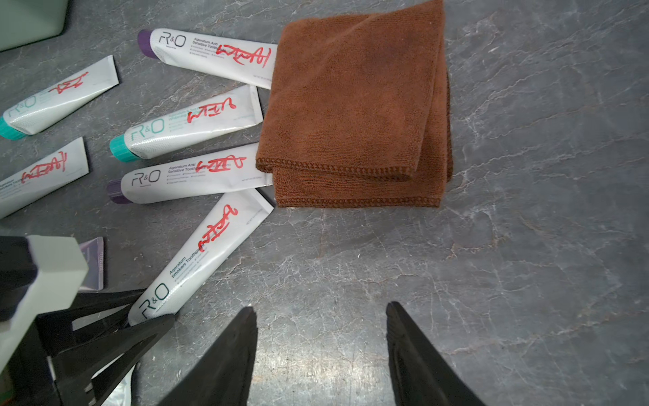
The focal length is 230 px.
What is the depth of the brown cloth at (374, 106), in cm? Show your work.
Real span ~ 15.0 cm
Endpoints: (267, 112), (447, 102)
Span in the image = sqrt((447 - 267)**2 + (112 - 102)**2) = 180 px
Depth = focal length * real span / span in the image = 230 * 15.0 / 180 = 19.2 cm
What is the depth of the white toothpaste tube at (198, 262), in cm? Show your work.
Real span ~ 3.8 cm
Endpoints: (182, 247), (211, 274)
Span in the image = sqrt((211 - 182)**2 + (274 - 247)**2) = 40 px
Depth = focal length * real span / span in the image = 230 * 3.8 / 40 = 21.9 cm
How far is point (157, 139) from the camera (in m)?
0.233
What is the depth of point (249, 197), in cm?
22.8
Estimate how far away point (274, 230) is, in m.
0.219
